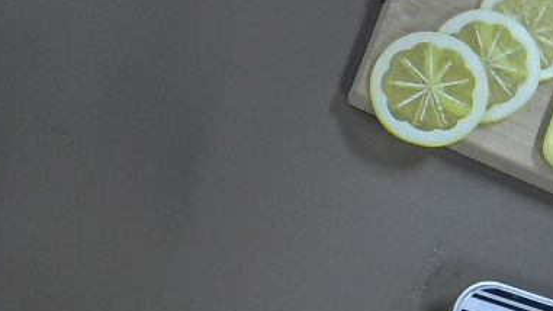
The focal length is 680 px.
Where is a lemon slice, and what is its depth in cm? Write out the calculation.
Location: (428, 85)
Edge pixels: (370, 89), (486, 89)
Apparent span = 486 − 370 = 116 px
Real span ≈ 5.7 cm
Distance from the camera = focal length × real span ÷ apparent span = 680 × 5.7 ÷ 116 = 33.4 cm
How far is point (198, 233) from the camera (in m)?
0.34
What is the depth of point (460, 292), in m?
0.35
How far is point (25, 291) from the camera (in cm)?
32.6
